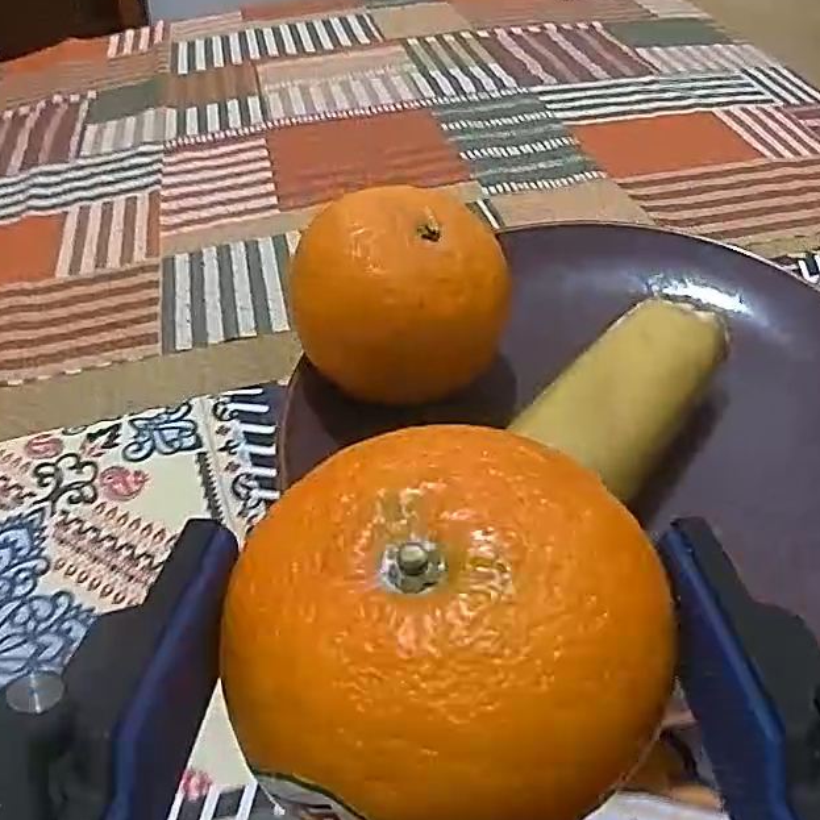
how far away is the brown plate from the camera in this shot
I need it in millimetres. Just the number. 227
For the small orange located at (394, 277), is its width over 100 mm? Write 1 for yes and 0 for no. 0
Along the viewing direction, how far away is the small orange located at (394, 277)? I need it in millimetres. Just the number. 217
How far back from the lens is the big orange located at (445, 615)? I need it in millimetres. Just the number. 87
